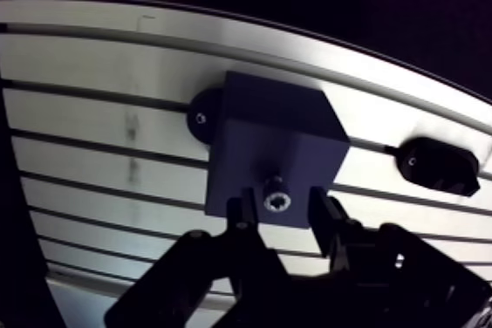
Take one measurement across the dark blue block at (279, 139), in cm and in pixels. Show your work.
Actual size ≈ 9.9 cm
Endpoints: (266, 223), (289, 83)
Size in the image = √((289 - 266)² + (223 - 83)²) = 142 px
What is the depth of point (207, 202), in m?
0.212
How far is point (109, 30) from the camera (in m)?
0.217
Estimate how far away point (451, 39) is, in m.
0.204
